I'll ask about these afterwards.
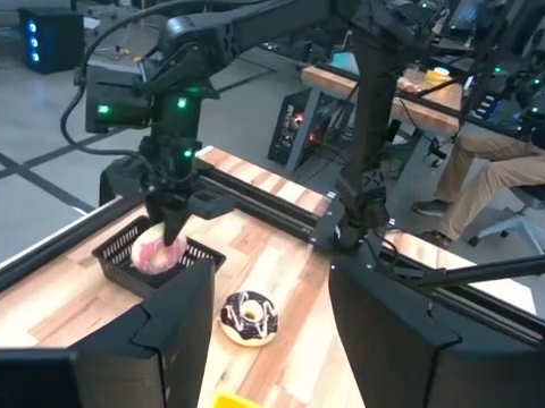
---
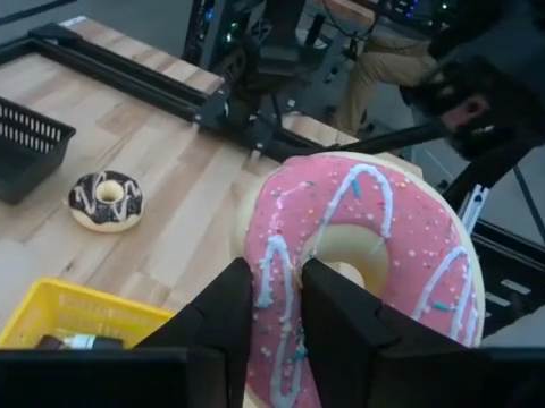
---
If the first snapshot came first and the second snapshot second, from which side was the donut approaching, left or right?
right
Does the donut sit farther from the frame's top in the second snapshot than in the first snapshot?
no
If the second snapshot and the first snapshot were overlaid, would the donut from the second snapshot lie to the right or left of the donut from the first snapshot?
left
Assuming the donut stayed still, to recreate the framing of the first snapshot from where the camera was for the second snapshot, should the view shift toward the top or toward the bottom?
toward the top
